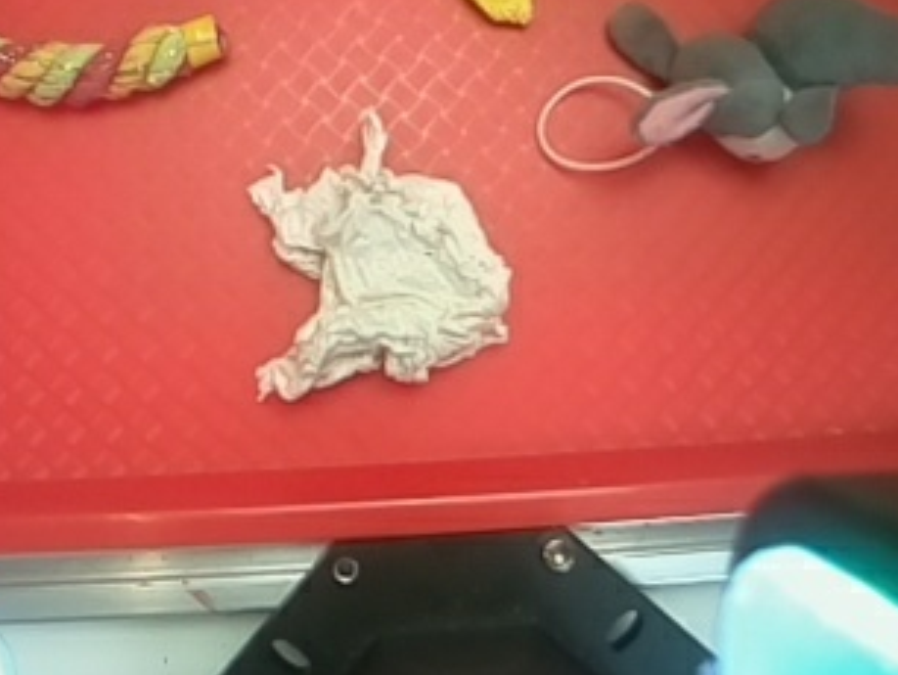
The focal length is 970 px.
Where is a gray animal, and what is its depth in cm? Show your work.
Pixel: (764, 89)
Opposite edges: (769, 4), (783, 156)
Apparent span = sqrt((783 - 769)^2 + (156 - 4)^2) = 153 px
True span: about 4.3 cm
Depth = focal length * true span / apparent span = 970 * 4.3 / 153 = 27.3 cm
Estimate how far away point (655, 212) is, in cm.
29.3
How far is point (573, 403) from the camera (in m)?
0.29
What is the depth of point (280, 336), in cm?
28.8
